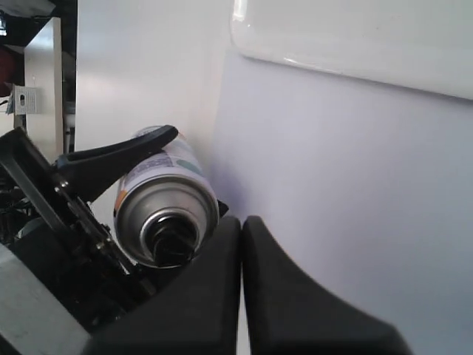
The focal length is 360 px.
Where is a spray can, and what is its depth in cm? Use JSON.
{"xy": [166, 205], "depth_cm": 20.1}
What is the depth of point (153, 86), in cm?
43.9
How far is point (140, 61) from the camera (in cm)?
47.1
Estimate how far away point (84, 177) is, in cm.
23.3
